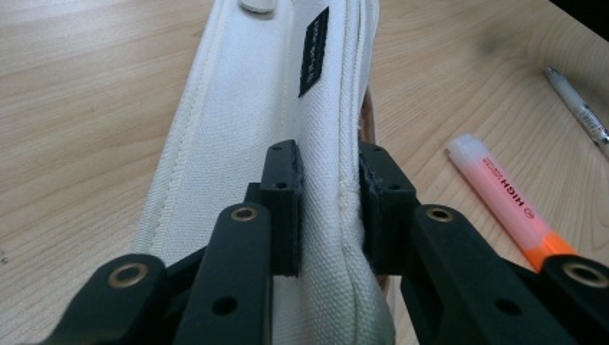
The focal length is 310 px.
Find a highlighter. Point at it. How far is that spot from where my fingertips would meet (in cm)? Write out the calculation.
Where the fingertips would meet: at (332, 178), depth ~ 11.2 cm
Highlighter: at (540, 242), depth ~ 18.7 cm
Ahead = object depth - fingertip depth = 18.7 - 11.2 = 7.5 cm
Right of the fingertips ~ 13.3 cm
Down from the fingertips ~ 4.0 cm
Total distance = sqrt(ahead**2 + right**2 + down**2) = sqrt(7.5**2 + 13.3**2 + 4.0**2) = 15.8 cm
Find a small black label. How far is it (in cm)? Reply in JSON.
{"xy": [313, 52], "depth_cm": 13.0}
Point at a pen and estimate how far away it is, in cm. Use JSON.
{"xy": [573, 101], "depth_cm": 29.3}
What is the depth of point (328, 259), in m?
0.084
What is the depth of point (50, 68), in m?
0.167
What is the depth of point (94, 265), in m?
0.128
